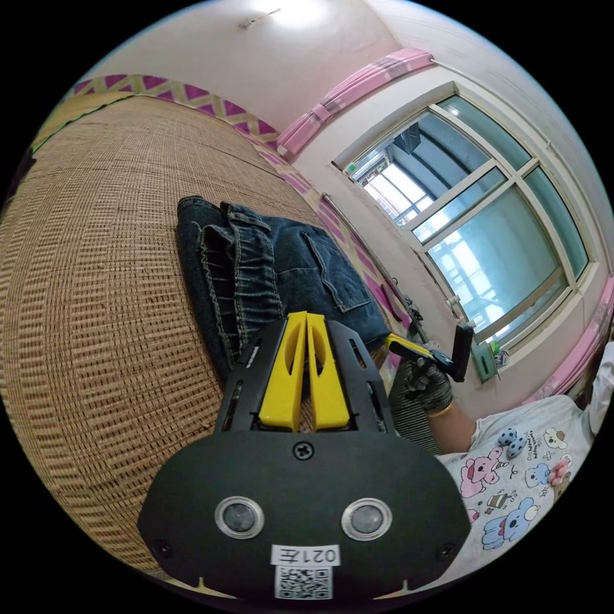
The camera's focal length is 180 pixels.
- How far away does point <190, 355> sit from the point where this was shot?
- Point <190, 355> sits about 0.172 m away.
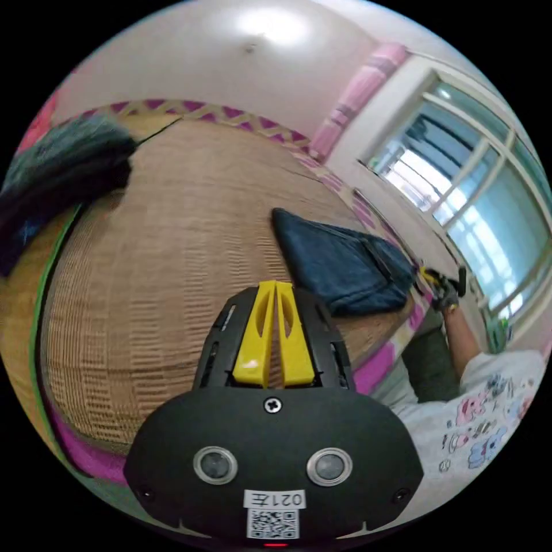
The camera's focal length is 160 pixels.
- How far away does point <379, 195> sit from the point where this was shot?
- Point <379, 195> sits about 1.367 m away.
